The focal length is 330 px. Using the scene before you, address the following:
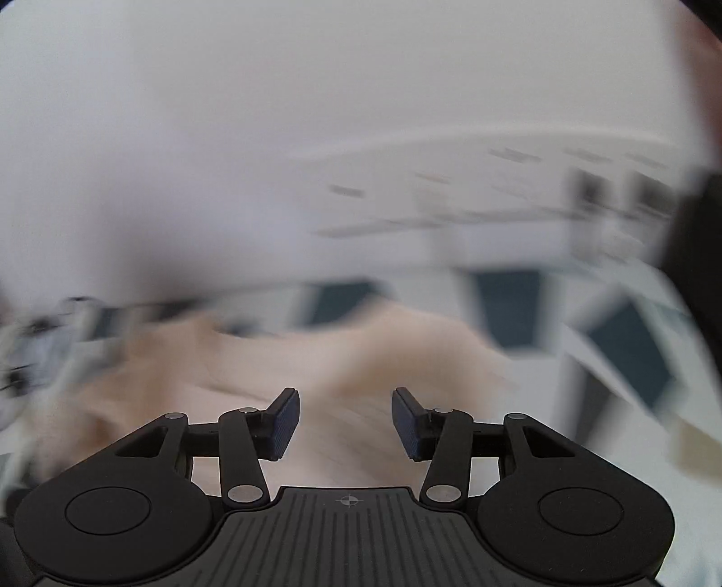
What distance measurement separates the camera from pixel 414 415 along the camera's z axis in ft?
0.323

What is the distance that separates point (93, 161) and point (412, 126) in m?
0.392

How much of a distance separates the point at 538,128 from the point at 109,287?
2.125 ft

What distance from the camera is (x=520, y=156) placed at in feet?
0.871

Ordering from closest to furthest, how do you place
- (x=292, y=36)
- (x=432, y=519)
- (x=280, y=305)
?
(x=432, y=519)
(x=292, y=36)
(x=280, y=305)

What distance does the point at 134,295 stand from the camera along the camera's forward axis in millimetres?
485

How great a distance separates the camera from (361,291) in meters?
0.365

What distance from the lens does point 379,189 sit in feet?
1.043

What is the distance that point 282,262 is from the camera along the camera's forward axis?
1.314 feet

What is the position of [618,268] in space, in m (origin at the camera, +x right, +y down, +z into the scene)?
(0.315, -0.052, 0.292)

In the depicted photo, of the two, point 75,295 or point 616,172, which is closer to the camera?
point 616,172

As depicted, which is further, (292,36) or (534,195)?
(534,195)

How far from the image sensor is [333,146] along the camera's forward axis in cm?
29.2

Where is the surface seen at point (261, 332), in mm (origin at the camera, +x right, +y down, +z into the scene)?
(-91, 19, 360)

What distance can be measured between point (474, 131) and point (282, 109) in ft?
0.587

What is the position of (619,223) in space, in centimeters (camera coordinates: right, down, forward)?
(31.7, -10.5, 28.4)

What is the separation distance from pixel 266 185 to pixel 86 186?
28.0cm

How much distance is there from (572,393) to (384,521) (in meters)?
0.250

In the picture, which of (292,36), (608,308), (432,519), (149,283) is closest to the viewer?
(432,519)

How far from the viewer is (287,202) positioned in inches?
13.46

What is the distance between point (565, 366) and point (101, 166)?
55.9 cm

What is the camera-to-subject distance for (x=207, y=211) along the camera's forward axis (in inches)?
14.17

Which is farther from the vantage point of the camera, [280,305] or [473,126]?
[280,305]
